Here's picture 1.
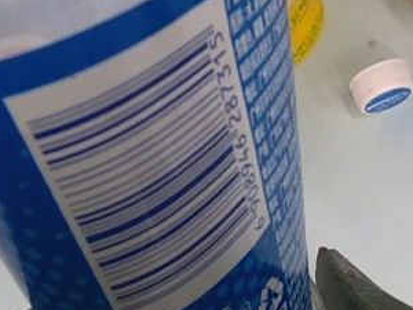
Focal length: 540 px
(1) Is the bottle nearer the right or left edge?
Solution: Left
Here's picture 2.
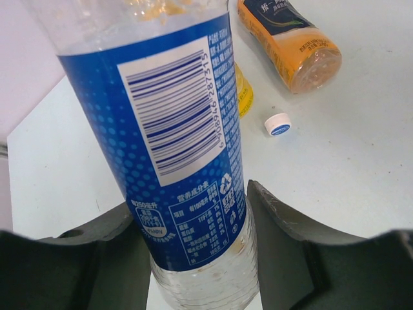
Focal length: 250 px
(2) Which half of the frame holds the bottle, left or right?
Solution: Right
